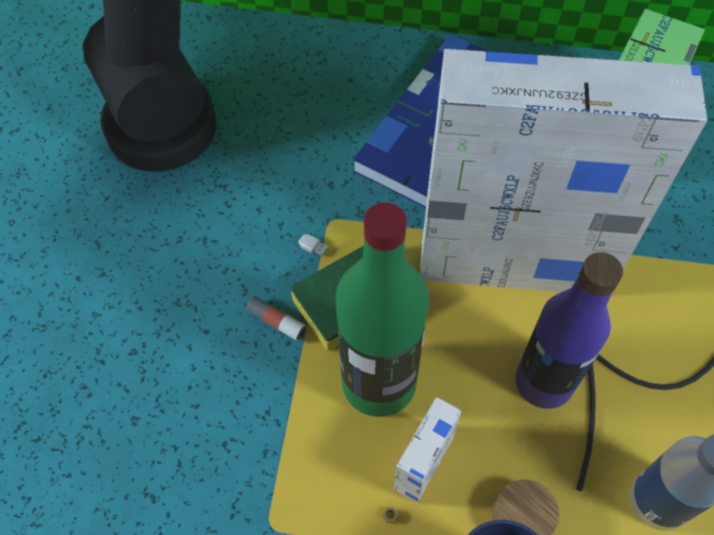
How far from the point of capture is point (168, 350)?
0.840 metres

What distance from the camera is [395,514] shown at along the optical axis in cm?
74.8

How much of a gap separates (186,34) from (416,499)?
0.669m

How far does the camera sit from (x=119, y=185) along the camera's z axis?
3.099ft

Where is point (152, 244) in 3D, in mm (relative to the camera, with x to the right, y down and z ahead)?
(-229, -25, 904)

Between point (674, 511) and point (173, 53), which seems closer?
point (674, 511)

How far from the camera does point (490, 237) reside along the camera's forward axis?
78.7cm

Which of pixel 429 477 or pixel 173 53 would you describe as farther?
pixel 173 53

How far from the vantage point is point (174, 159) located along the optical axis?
93.6cm

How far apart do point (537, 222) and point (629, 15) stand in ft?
1.527

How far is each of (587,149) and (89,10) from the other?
73.9 cm

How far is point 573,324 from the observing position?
0.665m

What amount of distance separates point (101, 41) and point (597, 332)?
59.5cm

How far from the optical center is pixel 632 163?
2.186ft

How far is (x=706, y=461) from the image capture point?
0.624 m

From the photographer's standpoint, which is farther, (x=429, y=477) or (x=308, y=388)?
(x=308, y=388)

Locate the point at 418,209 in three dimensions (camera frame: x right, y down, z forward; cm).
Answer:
(7.0, -6.6, 92.3)

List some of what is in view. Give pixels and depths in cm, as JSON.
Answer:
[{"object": "battery", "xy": [276, 317], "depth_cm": 83.7}, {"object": "cylinder", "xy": [527, 506], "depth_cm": 73.2}]
